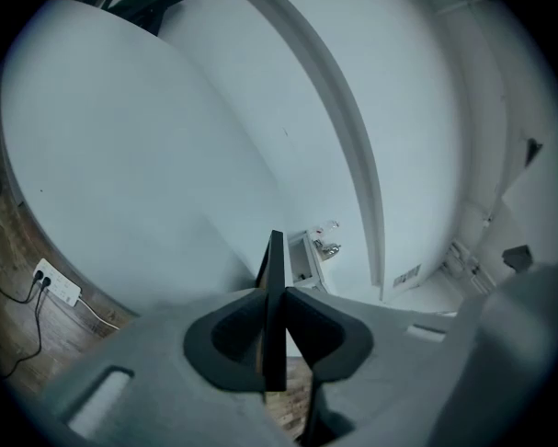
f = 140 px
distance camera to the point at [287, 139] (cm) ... 91
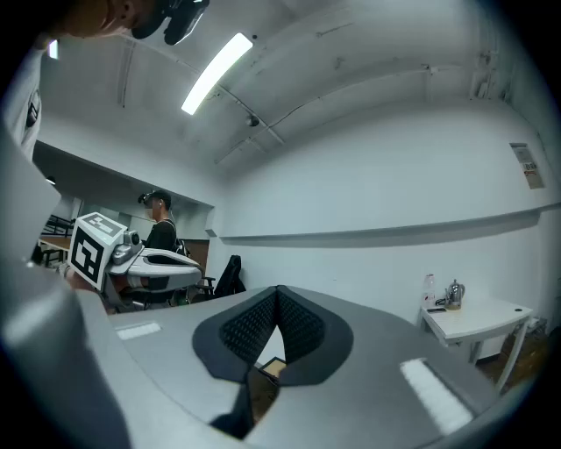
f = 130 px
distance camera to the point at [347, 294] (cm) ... 114
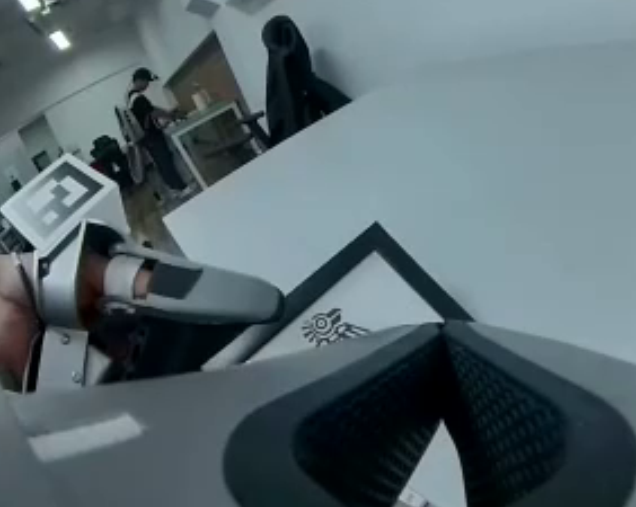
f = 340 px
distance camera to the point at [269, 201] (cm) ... 63
